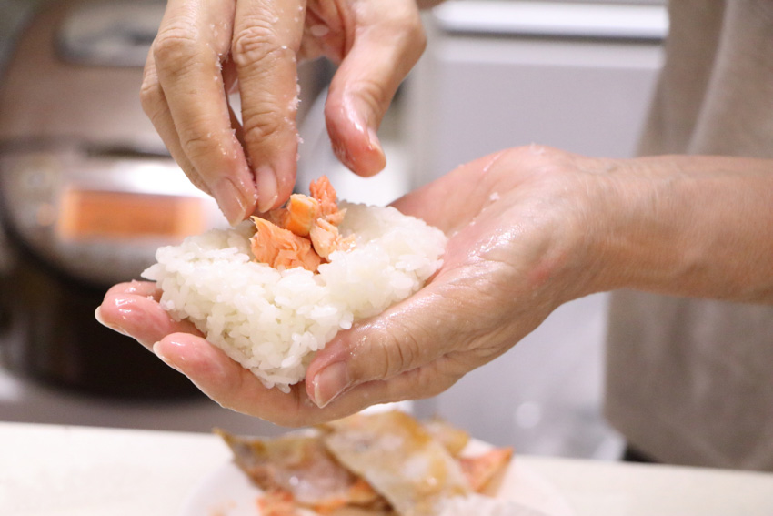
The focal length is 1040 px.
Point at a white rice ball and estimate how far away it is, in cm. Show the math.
Location: (293, 295)
Opposite edges: (165, 308), (440, 259)
Apparent span = sqrt((440 - 165)^2 + (308 - 259)^2) = 279 px
Real span: about 9.3 cm
Depth = focal length * real span / apparent span = 1040 * 9.3 / 279 = 34.7 cm
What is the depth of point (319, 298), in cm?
34.4
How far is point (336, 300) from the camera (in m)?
0.34
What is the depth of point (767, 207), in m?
0.39
